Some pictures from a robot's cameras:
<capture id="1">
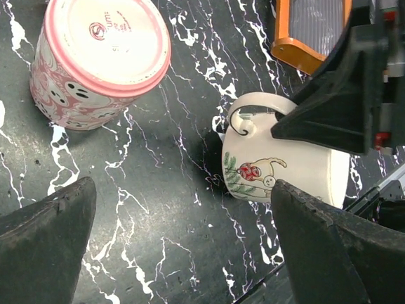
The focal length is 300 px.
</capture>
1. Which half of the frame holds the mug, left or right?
left
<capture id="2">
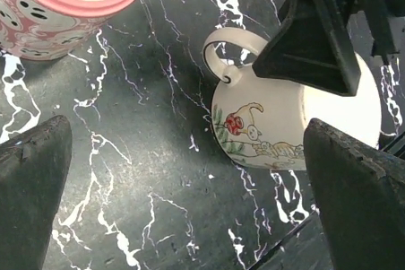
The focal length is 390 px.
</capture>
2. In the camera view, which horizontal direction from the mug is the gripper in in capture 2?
left
